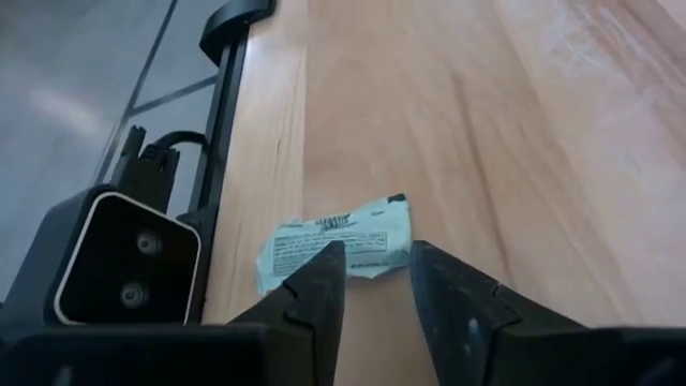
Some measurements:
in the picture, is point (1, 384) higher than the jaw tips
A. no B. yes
A
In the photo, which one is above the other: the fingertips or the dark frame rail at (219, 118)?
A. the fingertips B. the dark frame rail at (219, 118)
B
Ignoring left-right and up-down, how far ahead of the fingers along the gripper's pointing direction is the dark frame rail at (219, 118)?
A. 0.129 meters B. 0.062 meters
B
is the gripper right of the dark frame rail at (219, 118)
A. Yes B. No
A
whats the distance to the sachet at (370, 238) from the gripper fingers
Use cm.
1.0 centimeters.
